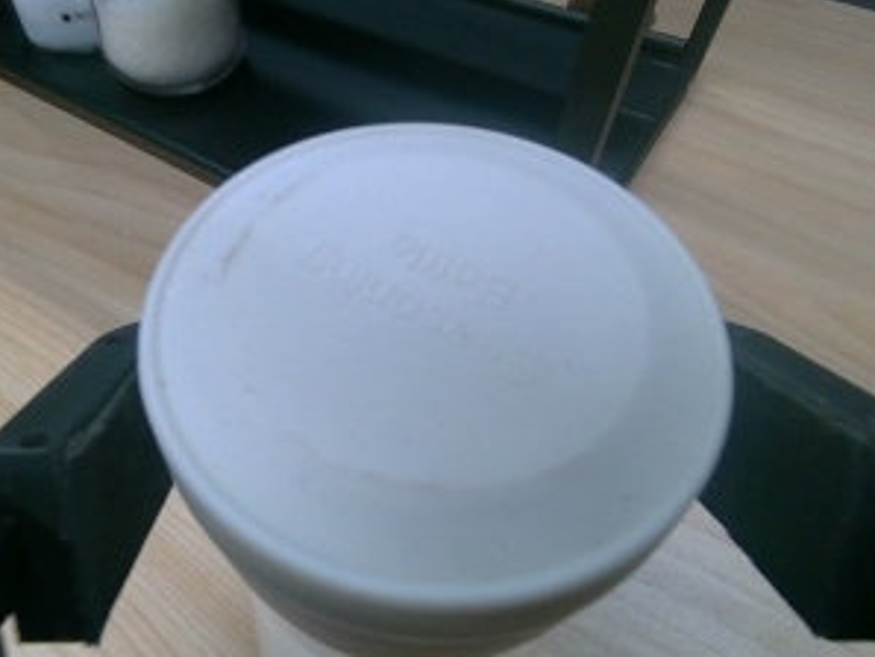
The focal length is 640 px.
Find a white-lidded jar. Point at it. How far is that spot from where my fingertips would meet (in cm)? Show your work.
Where the fingertips would meet: at (410, 355), depth ≈ 11.2 cm
White-lidded jar: at (433, 365), depth ≈ 6.7 cm
Ahead = object depth − fingertip depth = 6.7 − 11.2 = -4.5 cm
Right of the fingertips ≈ -0.1 cm
Down from the fingertips ≈ -0.2 cm
Distance = √(ahead² + right² + down²) = √((-4.5)² + (-0.1)² + (-0.2)²) = 4.5 cm
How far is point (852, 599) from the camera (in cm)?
6.8
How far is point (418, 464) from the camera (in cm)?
6.0
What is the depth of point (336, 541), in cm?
5.6
